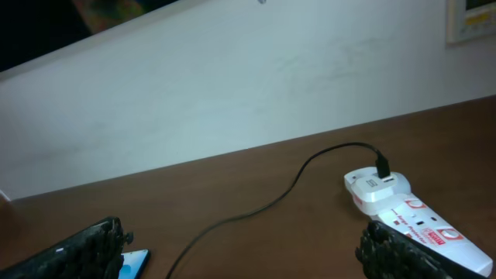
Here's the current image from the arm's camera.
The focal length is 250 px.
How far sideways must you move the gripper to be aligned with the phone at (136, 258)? I'd say 186 mm to the left.
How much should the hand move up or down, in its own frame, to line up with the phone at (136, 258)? About 287 mm down.
